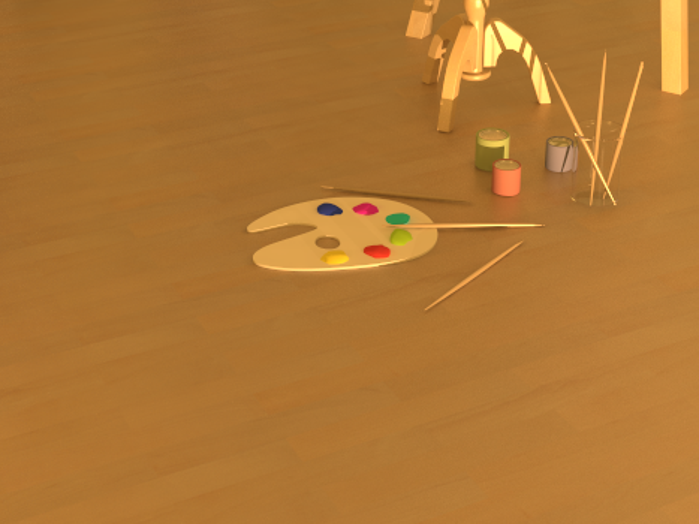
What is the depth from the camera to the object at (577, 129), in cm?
268.8
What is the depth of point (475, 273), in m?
2.443
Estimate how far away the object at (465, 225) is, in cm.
261.4
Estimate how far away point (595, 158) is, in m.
2.654
